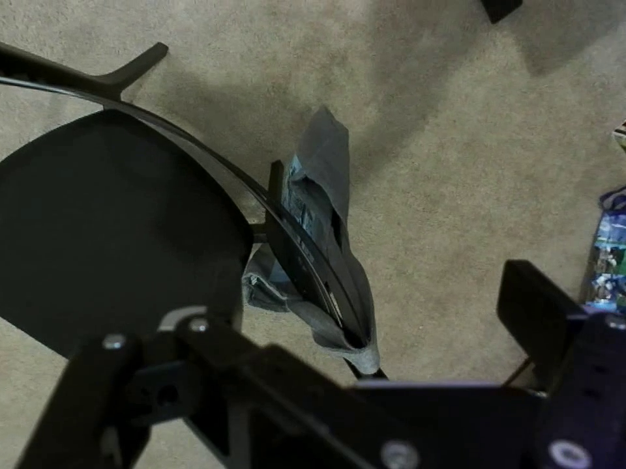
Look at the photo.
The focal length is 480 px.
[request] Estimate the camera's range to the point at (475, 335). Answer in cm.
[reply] 161.9 cm
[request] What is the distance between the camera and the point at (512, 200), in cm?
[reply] 142.4 cm
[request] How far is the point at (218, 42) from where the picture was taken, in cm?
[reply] 112.6 cm
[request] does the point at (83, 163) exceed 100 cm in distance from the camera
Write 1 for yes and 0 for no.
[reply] 0
